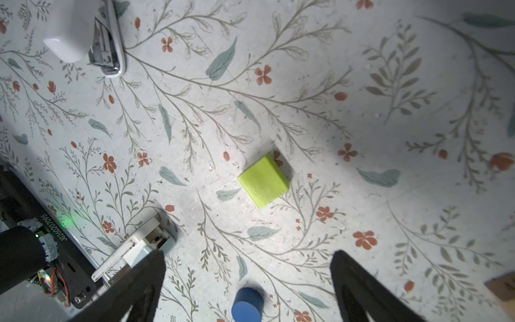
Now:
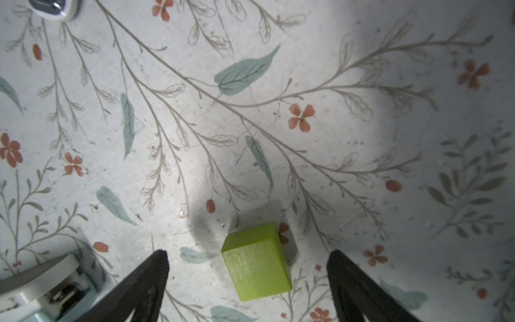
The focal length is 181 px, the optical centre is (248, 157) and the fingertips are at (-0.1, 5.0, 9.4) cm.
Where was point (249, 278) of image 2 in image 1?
[259, 189]
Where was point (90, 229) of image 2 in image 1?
[161, 198]
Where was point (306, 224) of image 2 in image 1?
[291, 146]
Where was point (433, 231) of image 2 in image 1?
[383, 118]
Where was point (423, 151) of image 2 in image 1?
[352, 63]
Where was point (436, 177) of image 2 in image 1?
[369, 78]
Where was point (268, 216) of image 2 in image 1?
[264, 149]
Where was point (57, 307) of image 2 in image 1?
[154, 245]
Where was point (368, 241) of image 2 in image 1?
[338, 143]
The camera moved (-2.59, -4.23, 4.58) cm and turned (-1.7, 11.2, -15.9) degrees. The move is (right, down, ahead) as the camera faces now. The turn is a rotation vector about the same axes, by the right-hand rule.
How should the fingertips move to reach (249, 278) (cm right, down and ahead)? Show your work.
Same point in image 1: (259, 189)
Lens distortion: small
With the camera's turn undone = (259, 189) rotated by (1.7, -11.2, 15.9) degrees = (215, 181)
Disparity in y = 181 - 278 = -97 px
Pixels from centre = 181 - 157 = 24 px
Depth = (focal length · move down - pixels from centre · move ahead) / disparity = (181 · (-4.23) - 24 · 4.58) / (-97) = (-765.63 - 109.92) / (-97) = -875.55 / (-97) = 9.0 cm
Right of the camera ≈ 0.1 cm
Down from the camera ≈ 5.7 cm
From the fingertips = (right, down, depth) - fingertips = (0.1, 5.7, 9.0) - (-0.1, 5.0, 9.4) = (0.2, 0.7, -0.4) cm
Between the fingers? yes
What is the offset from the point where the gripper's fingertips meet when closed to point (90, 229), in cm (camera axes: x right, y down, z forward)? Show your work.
Same point in image 1: (161, 198)
Lens distortion: small
With the camera's turn undone = (161, 198) rotated by (1.7, -11.2, 15.9) degrees = (105, 164)
Disparity in y = 164 - 229 = -65 px
Pixels from centre = 164 - 157 = 7 px
Depth = (focal length · move down - pixels from centre · move ahead) / disparity = (181 · (-4.23) - 7 · 4.58) / (-65) = (-765.63 - 32.06) / (-65) = -797.69 / (-65) = 12.3 cm
Right of the camera ≈ -10.7 cm
Down from the camera ≈ 4.6 cm
From the fingertips = (right, down, depth) - fingertips = (-10.7, 4.6, 12.3) - (-0.1, 5.0, 9.4) = (-10.6, -0.4, 2.9) cm
Between the fingers? no
